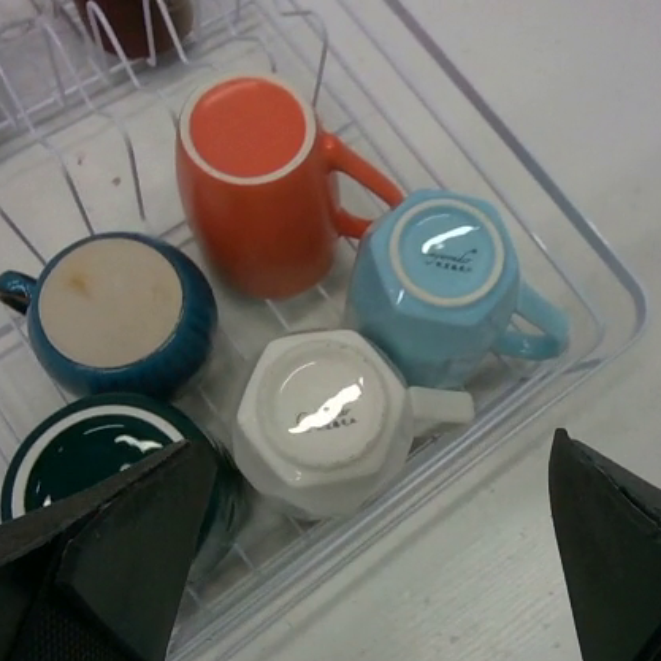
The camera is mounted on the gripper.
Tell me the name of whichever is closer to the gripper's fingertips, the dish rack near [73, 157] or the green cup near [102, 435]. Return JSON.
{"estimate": "green cup"}
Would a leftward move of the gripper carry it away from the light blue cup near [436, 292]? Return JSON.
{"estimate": true}
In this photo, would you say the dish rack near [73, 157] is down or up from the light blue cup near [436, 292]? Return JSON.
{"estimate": "up"}
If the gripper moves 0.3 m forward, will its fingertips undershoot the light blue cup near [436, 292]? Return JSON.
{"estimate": false}
